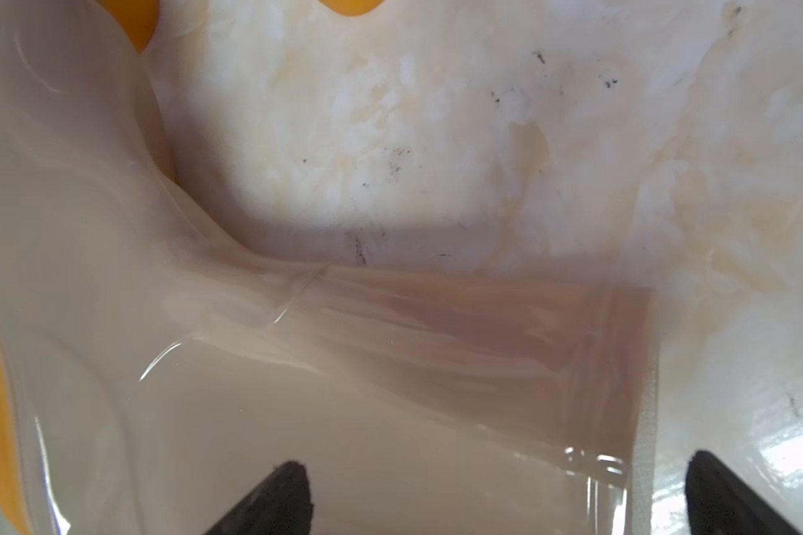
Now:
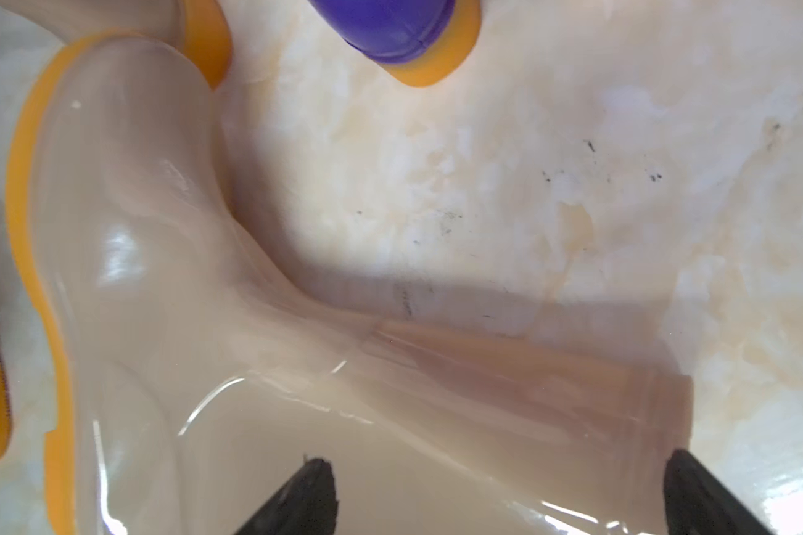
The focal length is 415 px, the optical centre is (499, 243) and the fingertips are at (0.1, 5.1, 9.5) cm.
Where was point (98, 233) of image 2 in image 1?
[12, 201]
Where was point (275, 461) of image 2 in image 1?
[228, 423]
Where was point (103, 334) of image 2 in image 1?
[31, 308]
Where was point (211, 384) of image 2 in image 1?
[153, 352]
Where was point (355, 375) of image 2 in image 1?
[301, 326]
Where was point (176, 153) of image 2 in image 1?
[89, 107]
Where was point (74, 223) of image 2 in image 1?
out of view
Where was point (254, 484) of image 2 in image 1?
[209, 449]
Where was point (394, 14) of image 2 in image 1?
out of view
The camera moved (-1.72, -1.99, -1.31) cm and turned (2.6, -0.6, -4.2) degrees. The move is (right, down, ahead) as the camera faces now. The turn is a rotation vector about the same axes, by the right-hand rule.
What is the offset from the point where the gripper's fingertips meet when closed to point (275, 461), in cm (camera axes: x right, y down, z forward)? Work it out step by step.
In image 1: (228, 423)
Lens distortion: small
Corrected for the turn = (228, 423) rotated by (-2.6, 0.6, 4.2) degrees = (216, 424)
Disparity in x = 216 − 275 = -59 px
Pixels from centre = 216 − 499 = -283 px
Depth = (focal length × move right − pixels from centre × move ahead) / disparity = (415 × (-1.72) − (-283) × (-1.31)) / (-59) = (-713.8 − 370.73) / (-59) = -1084.53 / (-59) = 18.4 cm
Right of the camera ≈ -9.9 cm
Down from the camera ≈ 9.0 cm
From the fingertips = (right, down, depth) − fingertips = (-9.9, 9.0, 18.4) − (0.1, 5.1, 9.5) = (-10.0, 3.9, 8.9) cm
If I closed now, would that point be between the fingertips? no
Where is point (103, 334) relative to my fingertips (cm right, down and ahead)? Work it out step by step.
In image 1: (31, 308)
Lens distortion: small
Corrected for the turn = (31, 308) rotated by (-2.6, 0.6, 4.2) degrees = (34, 292)
Disparity in x = 34 − 103 = -69 px
Pixels from centre = 34 − 499 = -465 px
Depth = (focal length × move right − pixels from centre × move ahead) / disparity = (415 × (-1.72) − (-465) × (-1.31)) / (-69) = (-713.8 − 609.15) / (-69) = -1322.95 / (-69) = 19.2 cm
Right of the camera ≈ -18.3 cm
Down from the camera ≈ 4.0 cm
From the fingertips = (right, down, depth) − fingertips = (-18.3, 4.0, 19.2) − (0.1, 5.1, 9.5) = (-18.4, -1.1, 9.7) cm
If I closed now, would that point be between the fingertips? no
